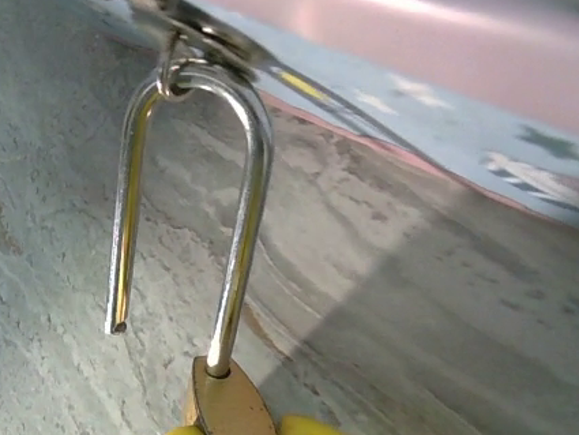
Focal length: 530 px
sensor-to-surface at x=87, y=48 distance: 15.4 cm
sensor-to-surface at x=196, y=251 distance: 12.3 cm
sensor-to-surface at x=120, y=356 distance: 12.8 cm
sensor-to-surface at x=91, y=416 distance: 13.0 cm
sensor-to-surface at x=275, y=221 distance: 11.5 cm
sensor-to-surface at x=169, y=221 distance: 12.9 cm
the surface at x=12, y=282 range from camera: 15.3 cm
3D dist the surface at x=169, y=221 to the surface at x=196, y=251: 1.2 cm
